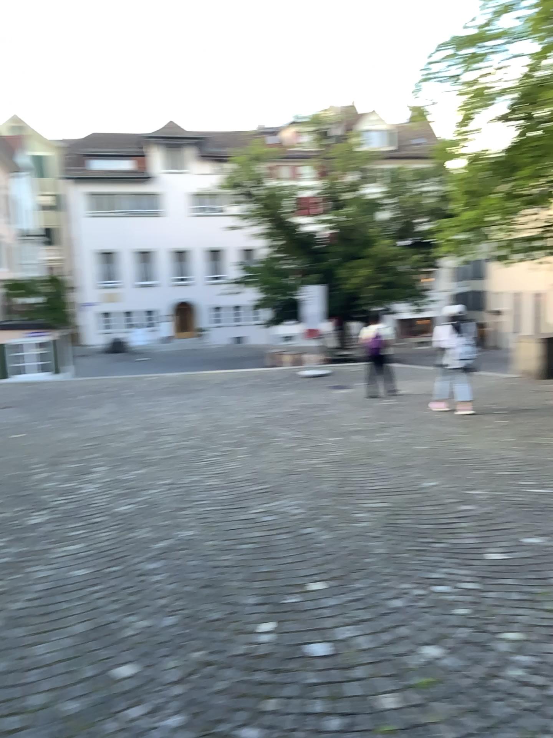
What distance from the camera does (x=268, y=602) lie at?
2.94 meters

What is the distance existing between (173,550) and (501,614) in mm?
1905

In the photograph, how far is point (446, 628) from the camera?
2596 mm

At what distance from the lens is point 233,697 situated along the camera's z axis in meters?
2.20

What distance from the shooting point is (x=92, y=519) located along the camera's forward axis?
14.6ft

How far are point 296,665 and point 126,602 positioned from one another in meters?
1.04

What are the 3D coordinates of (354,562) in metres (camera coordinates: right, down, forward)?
(0.43, 1.11, 3.39)

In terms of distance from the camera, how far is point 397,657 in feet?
7.86

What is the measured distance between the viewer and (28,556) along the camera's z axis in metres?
3.75

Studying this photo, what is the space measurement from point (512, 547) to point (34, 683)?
2533mm

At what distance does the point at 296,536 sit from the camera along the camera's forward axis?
387cm

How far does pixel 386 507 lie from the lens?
4383 millimetres

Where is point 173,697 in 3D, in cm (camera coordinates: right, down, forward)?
(-37, 121, 222)

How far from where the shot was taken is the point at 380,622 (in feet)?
8.79

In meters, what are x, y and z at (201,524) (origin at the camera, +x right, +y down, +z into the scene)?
(-0.50, 1.11, 4.20)
